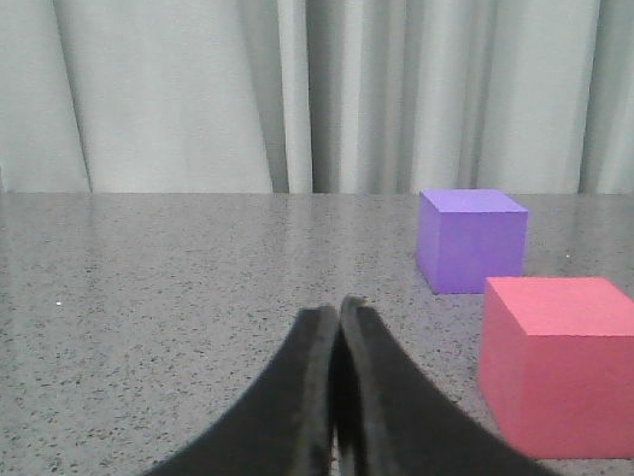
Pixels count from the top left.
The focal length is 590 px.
Check: the spot at 446,372 nearer than 20cm to camera? True or false?

False.

Please determine whether the spot at 19,27 is closer to the camera than the spot at 530,250. True or false?

False.

Compare the spot at 398,401 with the spot at 427,254: which one is closer to the camera?

spot at 398,401

I'd like to know which is nearer the camera: the spot at 394,466 or the spot at 521,366.

spot at 394,466

Not the pixel distance, the real one: how far is the spot at 521,366 from the spot at 427,254 in cm?

19.0

